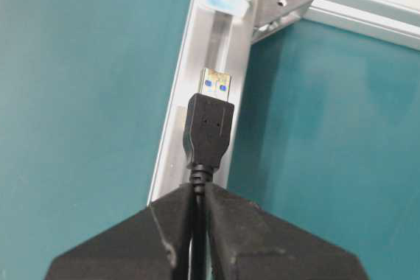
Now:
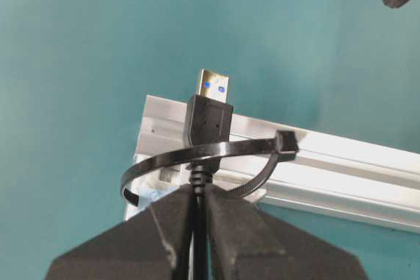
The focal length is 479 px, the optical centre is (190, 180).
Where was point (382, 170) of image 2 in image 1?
out of view
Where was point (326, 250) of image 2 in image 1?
on the gripper
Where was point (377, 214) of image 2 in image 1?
[411, 26]
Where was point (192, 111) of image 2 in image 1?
moved
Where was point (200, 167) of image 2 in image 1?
moved
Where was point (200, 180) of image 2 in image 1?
moved
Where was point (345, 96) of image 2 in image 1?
out of view
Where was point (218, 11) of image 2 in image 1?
out of view
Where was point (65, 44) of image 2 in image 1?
out of view
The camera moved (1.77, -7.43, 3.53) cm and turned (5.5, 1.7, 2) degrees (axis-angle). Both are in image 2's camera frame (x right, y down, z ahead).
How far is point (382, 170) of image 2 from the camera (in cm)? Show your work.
Match in image 1: out of view, so can't triangulate
Depth by eye ≈ 21.9 cm
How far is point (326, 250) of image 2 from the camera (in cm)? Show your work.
Match in image 1: it moves with the camera, so can't triangulate
Depth by eye ≈ 9.7 cm
